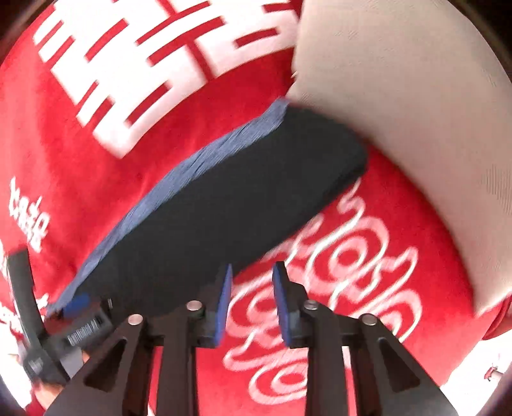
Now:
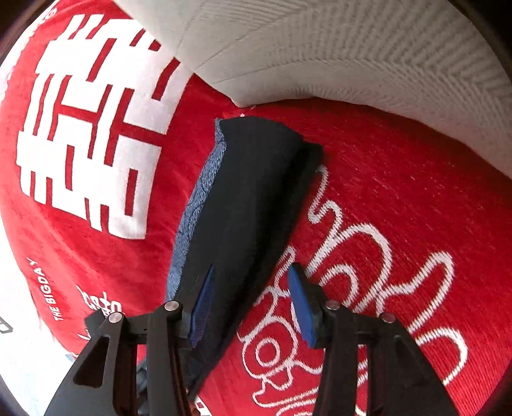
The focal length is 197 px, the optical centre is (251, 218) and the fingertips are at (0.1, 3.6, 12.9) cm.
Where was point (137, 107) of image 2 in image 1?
[215, 38]
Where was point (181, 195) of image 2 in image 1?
[188, 138]
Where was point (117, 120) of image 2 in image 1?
[190, 34]
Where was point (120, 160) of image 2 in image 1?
[162, 68]
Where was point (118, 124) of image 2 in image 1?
[188, 38]
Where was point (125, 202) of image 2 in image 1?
[133, 110]
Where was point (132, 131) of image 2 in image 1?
[193, 53]
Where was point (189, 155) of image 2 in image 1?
[220, 109]
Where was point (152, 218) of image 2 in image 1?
[144, 142]
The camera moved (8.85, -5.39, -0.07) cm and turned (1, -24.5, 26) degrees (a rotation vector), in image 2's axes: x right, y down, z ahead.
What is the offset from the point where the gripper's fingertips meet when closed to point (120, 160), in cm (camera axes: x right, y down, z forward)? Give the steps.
Match in image 1: (162, 68)
Lens distortion: too large to triangulate
Depth by eye ≈ 23.0 cm
Right of the camera ≈ -18.9 cm
Down from the camera ≈ -8.3 cm
Offset = (right, down, depth) − fingertips = (-18.9, -8.3, 23.0) − (0.1, 3.6, 12.9) = (-19.0, -11.9, 10.1) cm
Is that point where the fingertips would close? no
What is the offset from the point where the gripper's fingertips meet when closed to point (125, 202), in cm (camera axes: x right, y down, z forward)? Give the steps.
Match in image 1: (133, 110)
Lens distortion: too large to triangulate
Depth by eye ≈ 26.2 cm
Right of the camera ≈ -19.7 cm
Down from the camera ≈ -2.5 cm
Offset = (right, down, depth) − fingertips = (-19.7, -2.5, 26.2) − (0.1, 3.6, 12.9) = (-19.8, -6.1, 13.3) cm
Is that point where the fingertips would close? no
